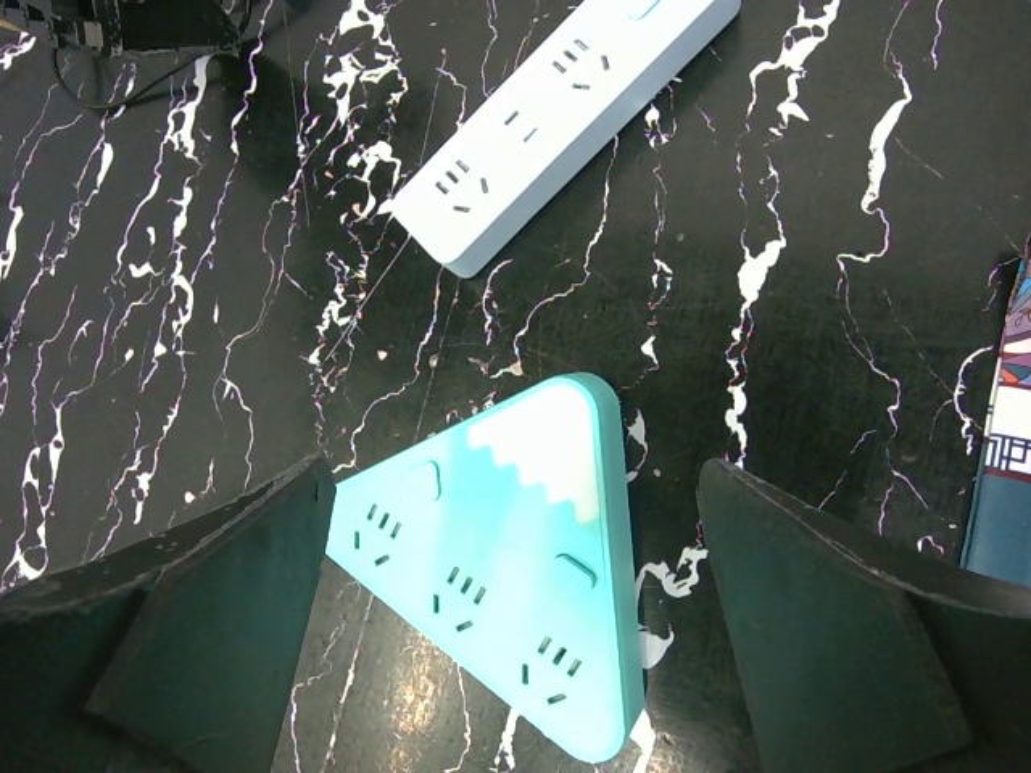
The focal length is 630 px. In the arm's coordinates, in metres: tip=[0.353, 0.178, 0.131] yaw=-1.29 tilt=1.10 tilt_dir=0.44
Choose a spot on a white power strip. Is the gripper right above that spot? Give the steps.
White power strip: at (609, 57)
Where the gripper would land: (577, 490)
Offset right in the image ≈ 0.015 m
Offset up in the image ≈ 0.176 m
Image right, in the arm's axes = (cos(yaw), sin(yaw)) = (cos(-1.29), sin(-1.29)) = (0.277, -0.961)
Image up, in the arm's axes = (-sin(yaw), cos(yaw)) = (0.961, 0.277)
Move = offset right · image right + offset up · image up = 0.015 · (0.277, -0.961) + 0.176 · (0.961, 0.277) = (0.173, 0.034) m
Target = tip + move = (0.353, 0.178) + (0.173, 0.034) = (0.526, 0.212) m
Length of the move = √(0.173² + 0.034²) = 0.176 m
Lined up (within 0.02 m)? 0.176 ≥ 0.02, so no
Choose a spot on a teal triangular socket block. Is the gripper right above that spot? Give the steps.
Teal triangular socket block: at (488, 532)
Where the gripper would land: (577, 490)
Offset right in the image ≈ -0.034 m
Offset up in the image ≈ -0.014 m
Image right, in the arm's axes = (cos(yaw), sin(yaw)) = (cos(-1.29), sin(-1.29)) = (0.277, -0.961)
Image up, in the arm's axes = (-sin(yaw), cos(yaw)) = (0.961, 0.277)
Move = offset right · image right + offset up · image up = -0.034 · (0.277, -0.961) + (-0.014) · (0.961, 0.277) = (-0.023, 0.029) m
Target = tip + move = (0.353, 0.178) + (-0.023, 0.029) = (0.330, 0.207) m
Length of the move = √((-0.023)² + 0.029²) = 0.037 m
Lined up (within 0.02 m)? 0.037 ≥ 0.02, so no
